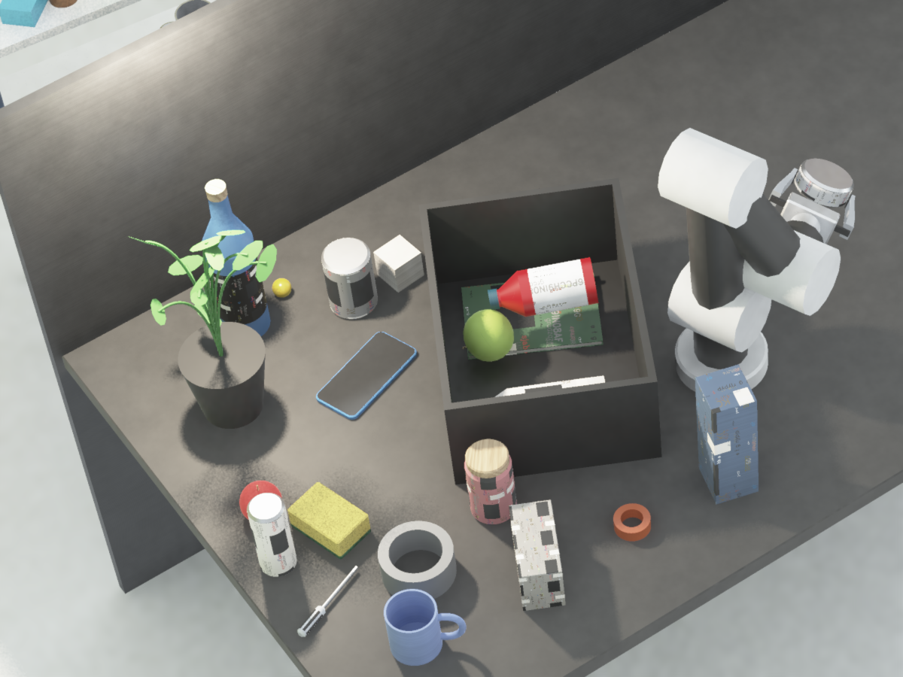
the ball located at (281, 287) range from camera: 4.4 m
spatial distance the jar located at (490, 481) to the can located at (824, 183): 0.7 m
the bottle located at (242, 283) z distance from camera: 4.3 m
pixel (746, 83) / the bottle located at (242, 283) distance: 0.9 m
